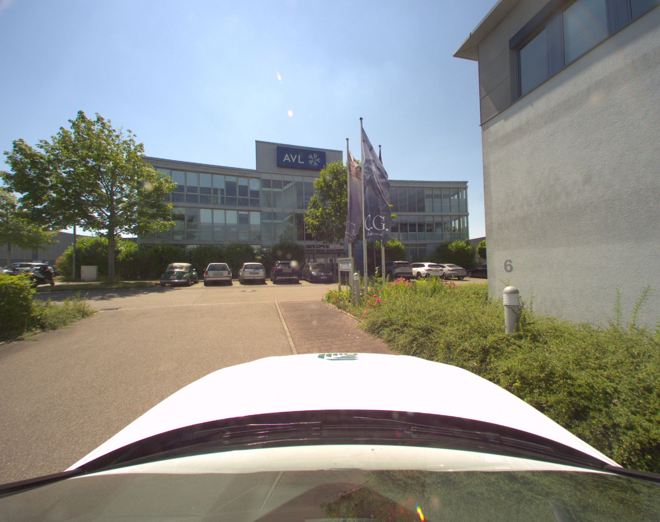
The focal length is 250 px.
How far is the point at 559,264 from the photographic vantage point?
6.40 metres

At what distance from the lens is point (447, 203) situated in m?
32.2

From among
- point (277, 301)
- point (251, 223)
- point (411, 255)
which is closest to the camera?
point (277, 301)

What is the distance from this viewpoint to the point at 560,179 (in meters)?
6.34

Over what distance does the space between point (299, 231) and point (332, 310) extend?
80.2 ft

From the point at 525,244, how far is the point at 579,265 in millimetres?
1418

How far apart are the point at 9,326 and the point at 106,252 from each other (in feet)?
55.0

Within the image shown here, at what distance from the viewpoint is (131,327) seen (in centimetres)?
590

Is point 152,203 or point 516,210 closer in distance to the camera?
point 516,210

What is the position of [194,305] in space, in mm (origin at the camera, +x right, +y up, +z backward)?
(-5020, -1641, -8875)

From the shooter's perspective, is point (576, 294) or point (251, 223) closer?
point (576, 294)

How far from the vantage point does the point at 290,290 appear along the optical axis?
1415 centimetres

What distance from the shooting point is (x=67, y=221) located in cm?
1383

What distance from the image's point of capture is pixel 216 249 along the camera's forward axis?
22582mm

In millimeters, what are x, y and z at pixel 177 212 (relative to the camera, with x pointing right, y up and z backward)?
(-15292, 4482, -24015)

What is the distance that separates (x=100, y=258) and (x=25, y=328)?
1650cm

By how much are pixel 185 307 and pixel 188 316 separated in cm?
167

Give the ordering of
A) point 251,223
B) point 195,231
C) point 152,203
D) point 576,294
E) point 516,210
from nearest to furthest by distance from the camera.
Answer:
point 576,294
point 516,210
point 152,203
point 195,231
point 251,223

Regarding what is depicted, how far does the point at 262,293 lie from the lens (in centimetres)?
1277

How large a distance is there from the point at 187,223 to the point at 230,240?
4.19 meters

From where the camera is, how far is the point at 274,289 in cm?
1413

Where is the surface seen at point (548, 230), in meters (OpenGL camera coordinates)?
(5.75, 0.77, -6.63)

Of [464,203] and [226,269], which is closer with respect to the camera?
[226,269]
